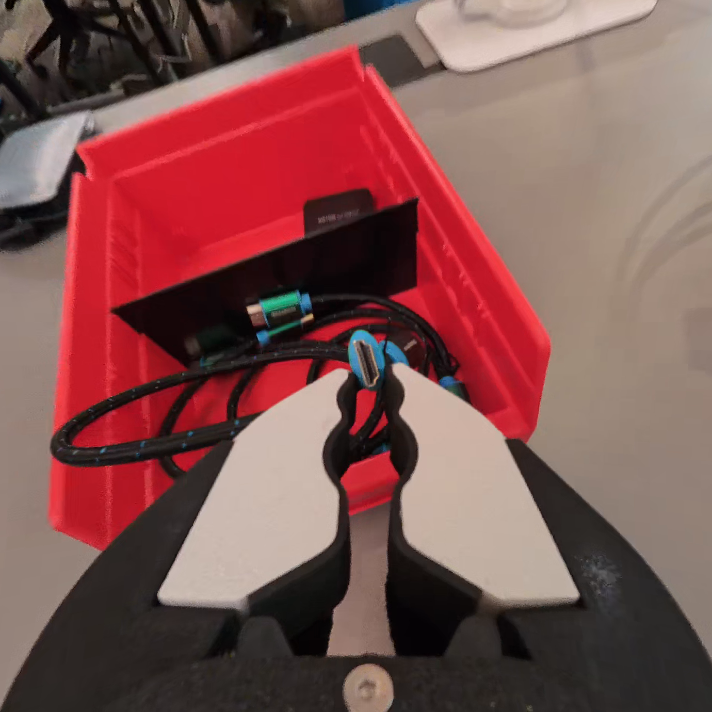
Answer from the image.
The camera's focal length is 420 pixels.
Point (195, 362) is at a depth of 0.311 m.
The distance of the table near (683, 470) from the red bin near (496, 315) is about 0.142 m.
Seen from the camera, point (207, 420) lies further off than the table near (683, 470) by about 0.081 m.
